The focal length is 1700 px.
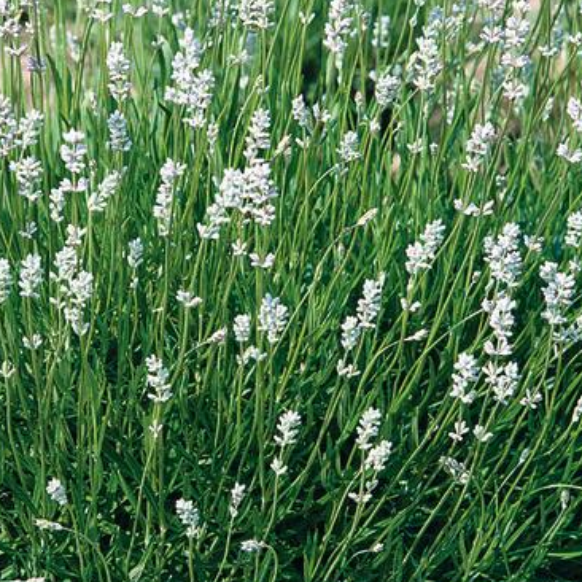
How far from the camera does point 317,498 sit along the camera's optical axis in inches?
122

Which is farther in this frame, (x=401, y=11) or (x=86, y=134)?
(x=401, y=11)

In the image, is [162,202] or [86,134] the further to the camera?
[86,134]

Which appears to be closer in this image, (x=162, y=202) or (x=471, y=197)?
(x=162, y=202)

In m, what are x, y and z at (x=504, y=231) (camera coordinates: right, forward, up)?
(0.33, 2.64, 0.09)

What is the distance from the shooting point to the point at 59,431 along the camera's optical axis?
2.74 meters

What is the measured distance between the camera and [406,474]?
10.0 ft

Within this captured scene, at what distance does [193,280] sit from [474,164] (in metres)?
0.51

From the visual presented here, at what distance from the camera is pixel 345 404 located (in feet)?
9.94

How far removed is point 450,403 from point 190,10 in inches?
41.3

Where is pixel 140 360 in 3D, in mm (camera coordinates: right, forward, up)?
(-266, 3013, -123)

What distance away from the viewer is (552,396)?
2940mm

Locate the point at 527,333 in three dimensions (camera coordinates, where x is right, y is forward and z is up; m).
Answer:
(0.42, 3.08, -0.07)

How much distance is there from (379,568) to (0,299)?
0.89 meters

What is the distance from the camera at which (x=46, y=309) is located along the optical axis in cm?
287

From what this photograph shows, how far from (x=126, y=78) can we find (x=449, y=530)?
933 mm

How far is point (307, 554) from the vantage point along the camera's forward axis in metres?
2.86

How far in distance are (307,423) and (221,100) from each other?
2.02 ft

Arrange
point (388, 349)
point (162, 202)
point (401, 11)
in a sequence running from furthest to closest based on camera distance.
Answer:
1. point (401, 11)
2. point (388, 349)
3. point (162, 202)

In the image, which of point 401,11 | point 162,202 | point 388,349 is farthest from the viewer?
point 401,11

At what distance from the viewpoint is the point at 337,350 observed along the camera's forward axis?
10.1 feet

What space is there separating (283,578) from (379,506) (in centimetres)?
26

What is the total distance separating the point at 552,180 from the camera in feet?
10.5
